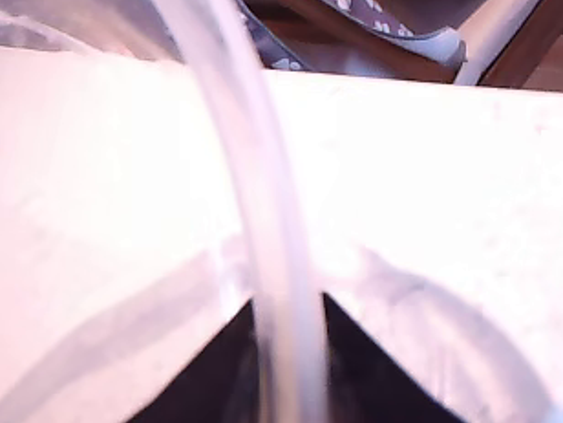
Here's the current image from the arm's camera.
Measured in 3D, the distance from pixel <401, 211> to the white counter at pixel <487, 222> is 2.7 cm.
The real-world distance between pixel <536, 187> and pixel <320, 409> is approximately 8.9 cm.
From the look of it, the white counter at pixel <487, 222> is 18.2 cm from the camera.
Pixel <487, 107> has a depth from the camera of 20.4 cm.
From where the picture was taken, pixel <265, 359> is about 11.4 cm away.
The camera is separated from pixel <304, 336> by 11.6 cm.
